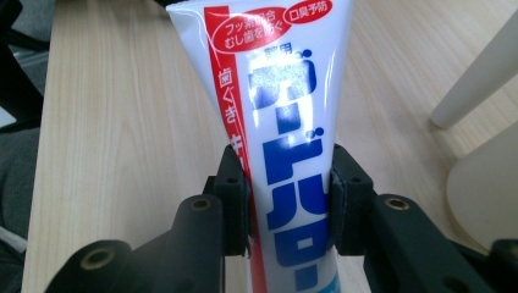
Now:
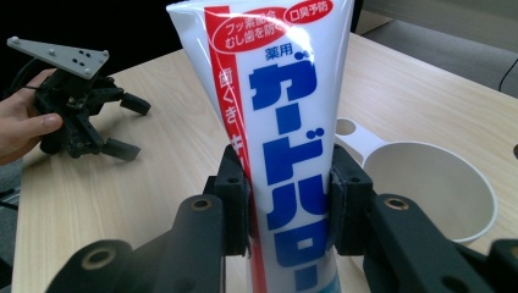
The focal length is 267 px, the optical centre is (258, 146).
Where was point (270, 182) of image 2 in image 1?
moved
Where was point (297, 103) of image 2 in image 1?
moved
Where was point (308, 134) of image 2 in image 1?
moved
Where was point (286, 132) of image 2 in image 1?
moved
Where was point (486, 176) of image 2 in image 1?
out of view
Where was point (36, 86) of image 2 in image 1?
out of view
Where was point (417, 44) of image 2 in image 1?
out of view
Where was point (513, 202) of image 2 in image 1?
out of view
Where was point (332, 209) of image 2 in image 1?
on the gripper
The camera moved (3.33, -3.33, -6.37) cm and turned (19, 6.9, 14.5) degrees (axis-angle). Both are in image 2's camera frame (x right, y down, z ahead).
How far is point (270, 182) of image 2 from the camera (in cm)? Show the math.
In image 1: it moved, so can't triangulate
Depth ≈ 8.3 cm
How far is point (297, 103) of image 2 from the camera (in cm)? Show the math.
In image 1: it moved, so can't triangulate
Depth ≈ 7.7 cm
